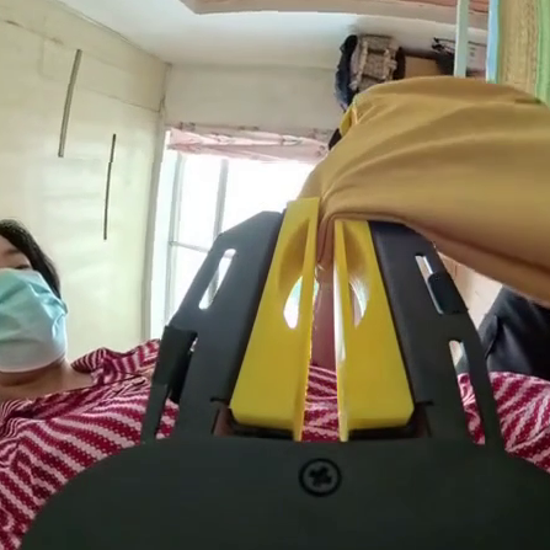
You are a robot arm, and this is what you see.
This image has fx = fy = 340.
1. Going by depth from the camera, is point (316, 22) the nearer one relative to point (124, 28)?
Yes.
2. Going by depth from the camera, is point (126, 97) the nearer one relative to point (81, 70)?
No.
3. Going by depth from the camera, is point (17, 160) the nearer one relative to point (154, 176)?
Yes.
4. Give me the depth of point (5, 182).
~223 cm.
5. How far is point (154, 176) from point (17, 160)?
~181 cm.
